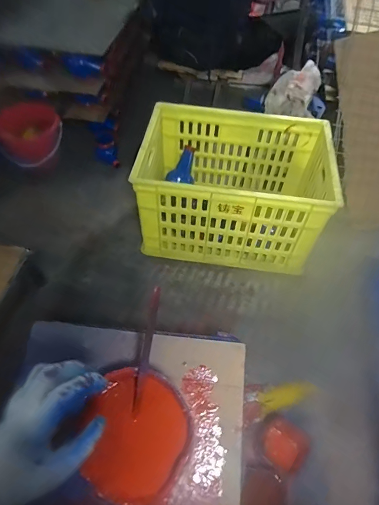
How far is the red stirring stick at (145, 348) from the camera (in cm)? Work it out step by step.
Edge pixels: (157, 286), (134, 411)
True span ≈ 18.2 cm
Span in the image = √((157 - 134)² + (411 - 286)²) = 127 px
Focal length ≈ 350 px
Depth = focal length · true span / span in the image = 350 · 18.2 / 127 = 50.2 cm
